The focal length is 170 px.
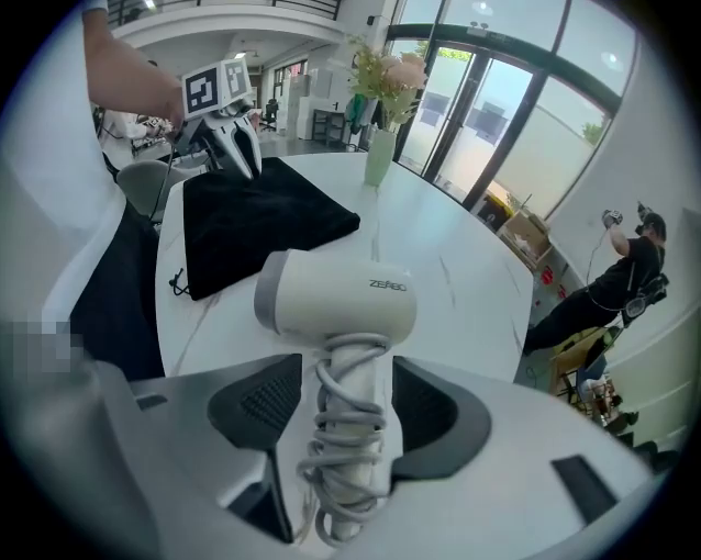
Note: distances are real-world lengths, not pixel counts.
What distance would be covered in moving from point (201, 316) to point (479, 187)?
296.6 centimetres

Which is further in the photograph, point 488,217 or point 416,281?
point 488,217

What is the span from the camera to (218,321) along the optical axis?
140mm

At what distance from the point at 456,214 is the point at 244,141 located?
51.2 centimetres

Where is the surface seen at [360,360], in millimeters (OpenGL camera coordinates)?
(6, -48, -92)

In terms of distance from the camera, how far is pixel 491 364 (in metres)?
0.175

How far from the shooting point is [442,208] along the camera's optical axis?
389mm

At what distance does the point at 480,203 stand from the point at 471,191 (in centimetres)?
30.4

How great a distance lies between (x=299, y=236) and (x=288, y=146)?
3.818 m

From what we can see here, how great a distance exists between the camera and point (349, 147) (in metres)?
2.983

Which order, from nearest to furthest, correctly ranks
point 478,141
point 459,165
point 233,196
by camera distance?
point 233,196
point 478,141
point 459,165

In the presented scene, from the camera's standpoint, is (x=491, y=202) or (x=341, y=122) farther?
(x=341, y=122)

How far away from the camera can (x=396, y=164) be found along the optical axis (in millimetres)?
533

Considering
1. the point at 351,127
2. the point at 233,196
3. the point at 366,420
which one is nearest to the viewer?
the point at 366,420

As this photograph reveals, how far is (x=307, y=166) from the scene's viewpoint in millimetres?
375

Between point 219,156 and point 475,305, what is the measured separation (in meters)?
0.455

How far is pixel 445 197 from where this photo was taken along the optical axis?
44.6cm

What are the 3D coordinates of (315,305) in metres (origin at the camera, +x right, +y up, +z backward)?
(-0.021, -0.016, -0.099)

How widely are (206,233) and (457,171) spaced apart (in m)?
3.048

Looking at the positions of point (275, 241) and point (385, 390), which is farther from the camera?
point (275, 241)

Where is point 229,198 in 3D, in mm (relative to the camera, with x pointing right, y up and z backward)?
(-217, 145, -237)

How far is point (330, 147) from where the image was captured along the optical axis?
2913mm

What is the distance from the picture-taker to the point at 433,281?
0.233 metres
